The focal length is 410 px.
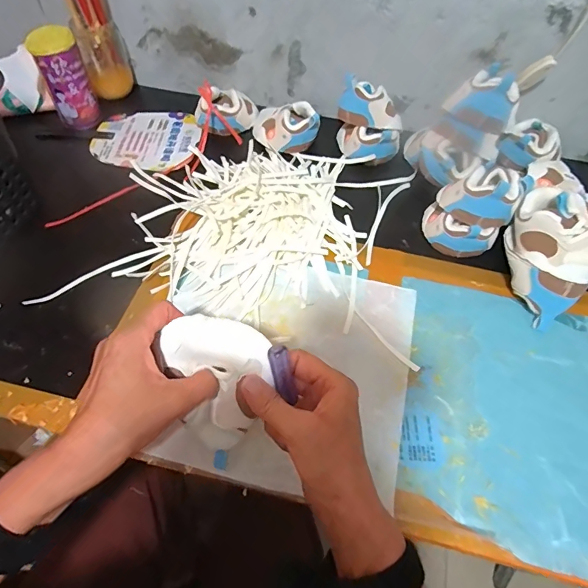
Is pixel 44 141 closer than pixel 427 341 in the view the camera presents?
No

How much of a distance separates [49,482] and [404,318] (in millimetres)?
365

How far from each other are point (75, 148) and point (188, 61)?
9.52 inches

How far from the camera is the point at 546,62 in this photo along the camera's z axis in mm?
551

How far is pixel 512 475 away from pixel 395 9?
1.966 ft

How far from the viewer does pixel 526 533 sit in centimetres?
35.3

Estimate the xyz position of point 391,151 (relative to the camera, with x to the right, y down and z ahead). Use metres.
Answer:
(0.152, -0.221, 0.640)

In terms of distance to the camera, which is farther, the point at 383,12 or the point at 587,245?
the point at 383,12

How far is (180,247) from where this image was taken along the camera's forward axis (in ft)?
1.69

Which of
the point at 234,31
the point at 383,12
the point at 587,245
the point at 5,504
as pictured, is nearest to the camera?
the point at 5,504

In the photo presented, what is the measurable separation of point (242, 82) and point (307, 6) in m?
0.17

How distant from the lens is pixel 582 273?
44.8 cm

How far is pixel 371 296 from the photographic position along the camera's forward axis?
494 millimetres

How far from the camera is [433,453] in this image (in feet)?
1.29

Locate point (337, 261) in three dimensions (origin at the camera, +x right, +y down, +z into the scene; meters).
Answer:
(0.054, -0.041, 0.518)

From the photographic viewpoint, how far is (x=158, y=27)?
67.7 cm

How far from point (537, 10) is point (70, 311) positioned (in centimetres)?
70.2

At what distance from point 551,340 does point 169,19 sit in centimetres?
72.0

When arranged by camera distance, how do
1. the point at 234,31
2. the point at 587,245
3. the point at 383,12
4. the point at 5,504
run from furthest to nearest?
the point at 234,31 → the point at 383,12 → the point at 587,245 → the point at 5,504

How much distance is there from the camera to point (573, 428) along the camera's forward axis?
0.41 meters

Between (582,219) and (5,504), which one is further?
(582,219)

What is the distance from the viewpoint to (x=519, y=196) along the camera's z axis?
1.596ft

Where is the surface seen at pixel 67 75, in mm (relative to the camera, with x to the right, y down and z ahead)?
(-337, -325, 611)
